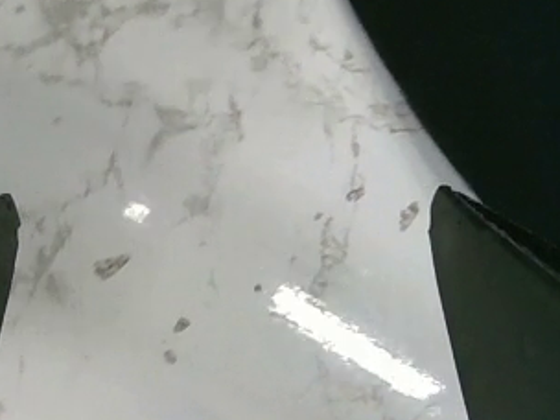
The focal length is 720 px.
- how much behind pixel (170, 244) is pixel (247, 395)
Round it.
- I'd say 4 centimeters.
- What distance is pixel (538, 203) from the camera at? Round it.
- It's about 25 centimeters away.
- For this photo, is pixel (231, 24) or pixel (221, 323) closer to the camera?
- pixel (231, 24)
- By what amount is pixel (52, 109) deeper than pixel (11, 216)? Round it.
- by 4 centimeters
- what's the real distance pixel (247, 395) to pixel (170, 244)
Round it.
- Somewhere around 7 centimeters.
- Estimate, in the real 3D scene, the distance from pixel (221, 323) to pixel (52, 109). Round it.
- It comes to 9 centimeters.
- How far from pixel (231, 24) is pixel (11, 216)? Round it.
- Approximately 9 centimeters.
